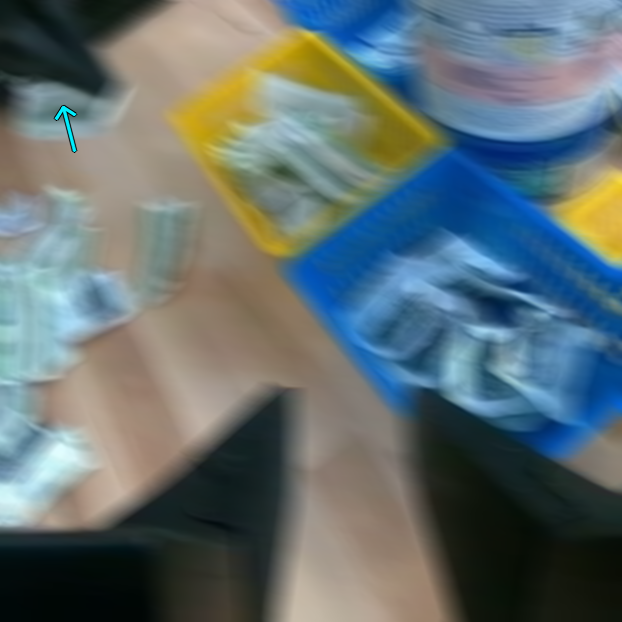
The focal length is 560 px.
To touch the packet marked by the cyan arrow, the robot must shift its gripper 148 millimetres left, 53 millimetres up and 238 millimetres forward.
